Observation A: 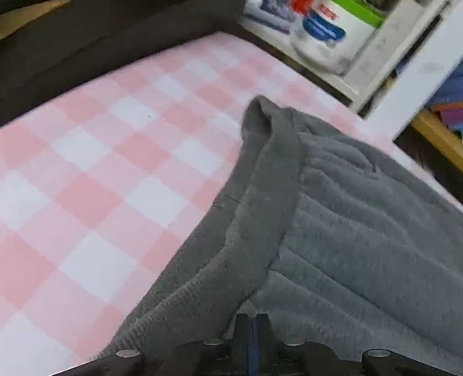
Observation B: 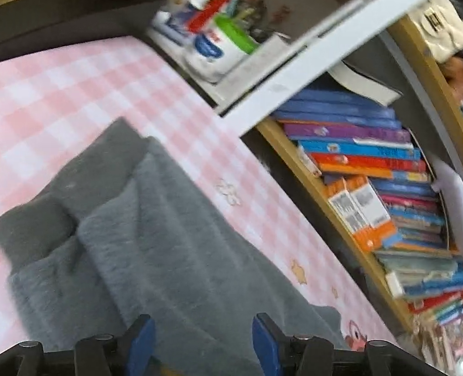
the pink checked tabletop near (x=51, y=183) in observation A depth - 16.8 centimetres.
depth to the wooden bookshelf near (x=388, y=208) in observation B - 60.8 centimetres.
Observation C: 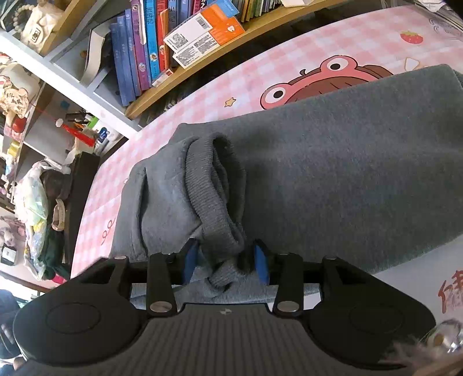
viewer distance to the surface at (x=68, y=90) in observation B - 26.8 centimetres.
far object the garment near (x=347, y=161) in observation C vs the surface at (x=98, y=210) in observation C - The surface at (x=98, y=210) in observation C.
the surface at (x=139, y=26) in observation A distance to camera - 25.8 centimetres.
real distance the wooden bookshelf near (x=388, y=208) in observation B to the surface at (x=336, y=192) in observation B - 13.1 centimetres.
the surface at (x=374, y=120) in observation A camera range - 40.6 centimetres.
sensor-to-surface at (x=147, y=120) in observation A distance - 23.3 centimetres.
